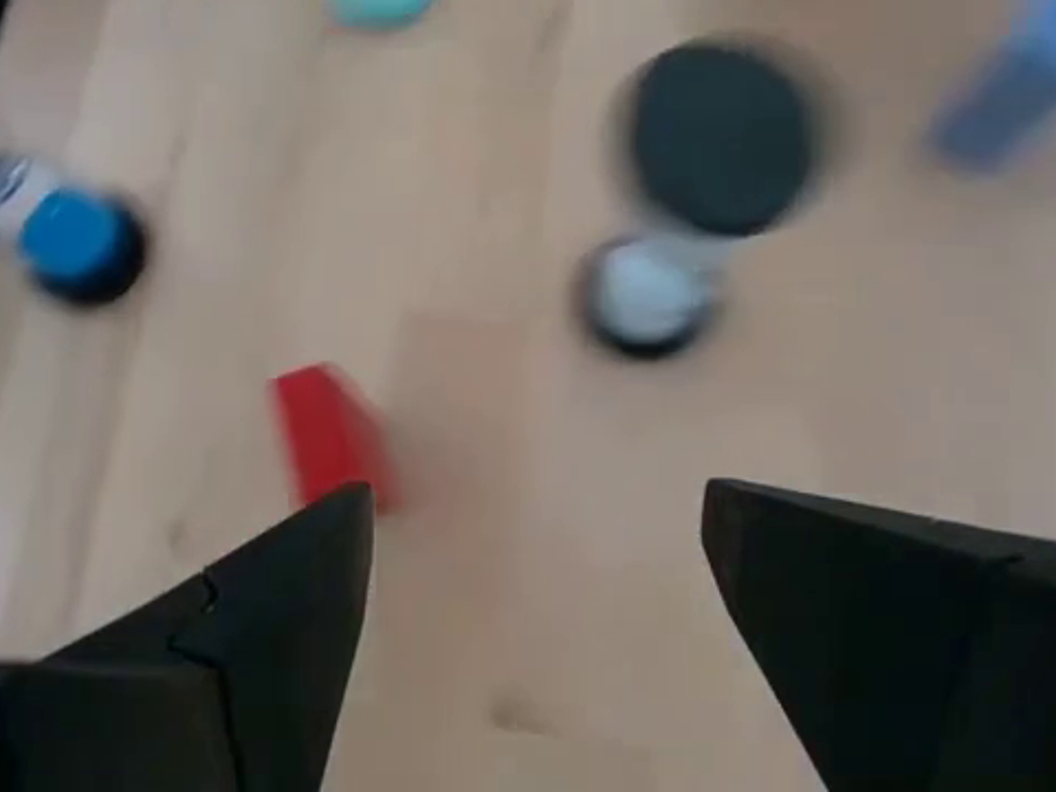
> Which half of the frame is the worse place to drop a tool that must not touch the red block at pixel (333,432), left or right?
Left
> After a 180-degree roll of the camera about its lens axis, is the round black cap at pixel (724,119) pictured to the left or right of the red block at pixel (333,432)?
Left
